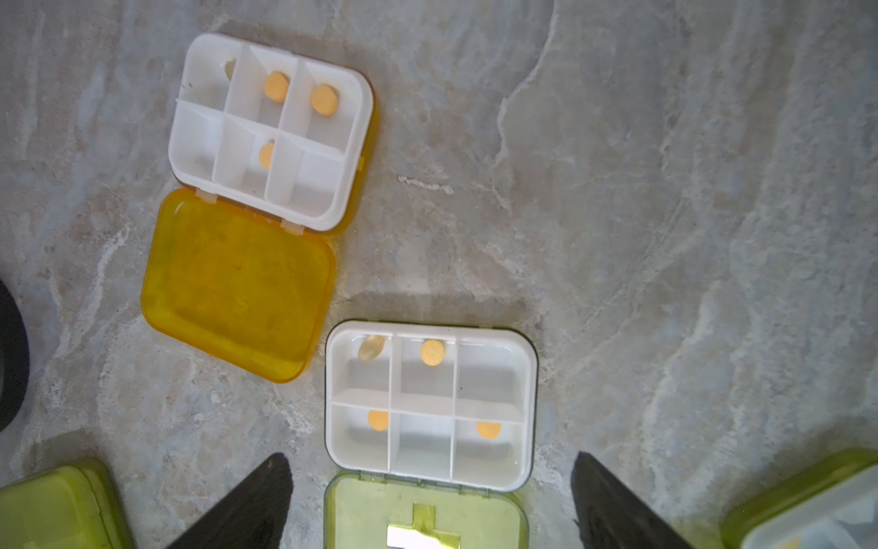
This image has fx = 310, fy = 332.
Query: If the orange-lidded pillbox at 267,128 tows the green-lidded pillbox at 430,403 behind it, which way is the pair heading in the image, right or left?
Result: left
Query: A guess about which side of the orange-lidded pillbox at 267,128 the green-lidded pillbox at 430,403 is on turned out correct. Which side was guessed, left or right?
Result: right
